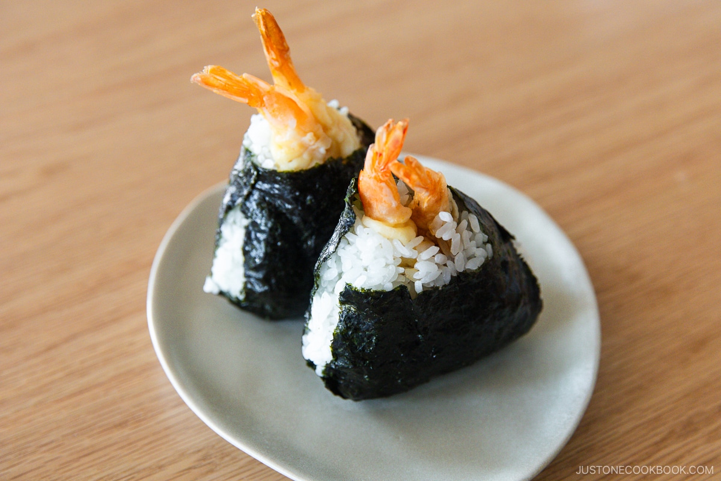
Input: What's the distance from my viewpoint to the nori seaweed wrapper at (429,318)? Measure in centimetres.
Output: 32.7 cm
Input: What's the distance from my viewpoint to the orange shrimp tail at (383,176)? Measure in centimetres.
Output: 30.4 cm
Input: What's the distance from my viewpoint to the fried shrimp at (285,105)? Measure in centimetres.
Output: 33.4 cm
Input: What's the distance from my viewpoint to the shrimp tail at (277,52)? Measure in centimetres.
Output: 33.2 cm
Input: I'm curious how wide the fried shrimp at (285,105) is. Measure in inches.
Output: 0.7 in
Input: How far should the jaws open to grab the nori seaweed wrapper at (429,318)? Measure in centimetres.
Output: 8.0 cm
